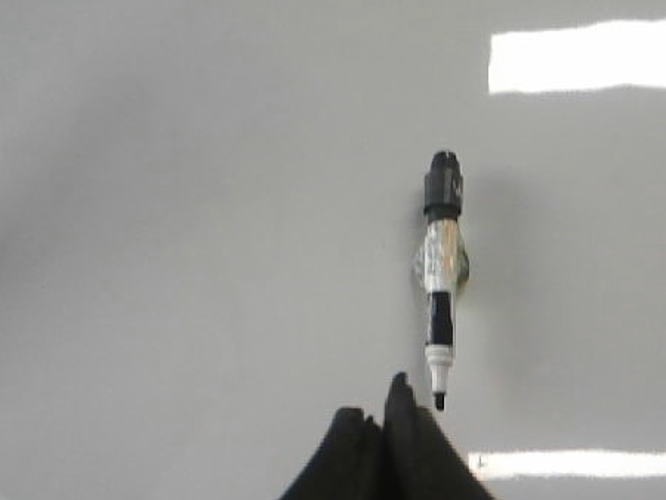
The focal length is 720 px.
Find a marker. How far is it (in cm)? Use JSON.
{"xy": [441, 264], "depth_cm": 37.2}
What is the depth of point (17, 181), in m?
0.423
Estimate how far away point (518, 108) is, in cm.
42.3
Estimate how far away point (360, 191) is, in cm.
41.3
